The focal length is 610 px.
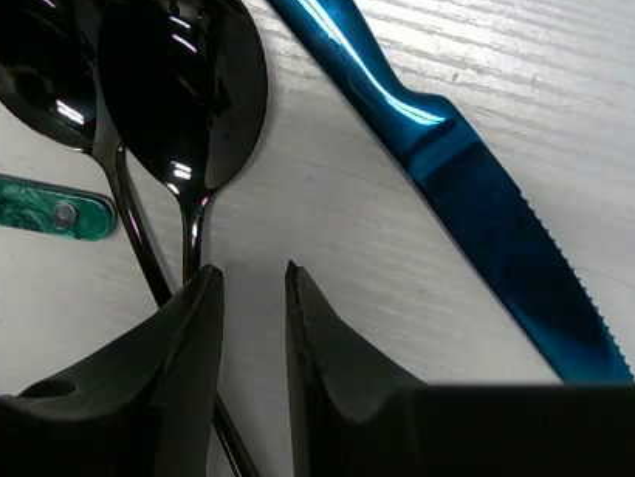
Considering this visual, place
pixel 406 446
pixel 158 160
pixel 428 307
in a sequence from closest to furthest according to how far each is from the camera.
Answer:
pixel 406 446 → pixel 158 160 → pixel 428 307

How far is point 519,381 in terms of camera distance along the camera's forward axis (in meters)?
0.171

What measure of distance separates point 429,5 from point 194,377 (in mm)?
104

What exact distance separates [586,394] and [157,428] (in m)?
0.042

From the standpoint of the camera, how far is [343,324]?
105 mm

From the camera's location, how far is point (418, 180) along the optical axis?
0.150 m

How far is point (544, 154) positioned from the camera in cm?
15.2

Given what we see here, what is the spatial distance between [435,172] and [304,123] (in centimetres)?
3.5

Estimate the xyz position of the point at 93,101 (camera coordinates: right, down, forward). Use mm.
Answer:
(-52, -32, 137)

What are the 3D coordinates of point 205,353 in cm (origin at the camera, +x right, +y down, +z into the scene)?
(-1.8, 1.8, 9.7)

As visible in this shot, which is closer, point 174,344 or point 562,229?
point 174,344

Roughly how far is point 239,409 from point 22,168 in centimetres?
8.7

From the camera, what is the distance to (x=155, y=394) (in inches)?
2.88

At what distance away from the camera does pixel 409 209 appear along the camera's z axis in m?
0.156

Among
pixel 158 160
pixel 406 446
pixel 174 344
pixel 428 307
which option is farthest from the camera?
pixel 428 307

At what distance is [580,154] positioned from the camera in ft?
0.498

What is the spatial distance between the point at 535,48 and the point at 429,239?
5.2cm

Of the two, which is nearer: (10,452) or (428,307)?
(10,452)

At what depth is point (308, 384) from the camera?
0.079m

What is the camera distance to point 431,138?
146 millimetres

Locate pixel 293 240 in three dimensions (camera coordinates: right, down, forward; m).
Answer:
(-0.006, 0.000, 0.158)

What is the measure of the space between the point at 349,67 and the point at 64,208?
0.079 m

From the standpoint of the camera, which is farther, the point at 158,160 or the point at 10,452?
the point at 158,160
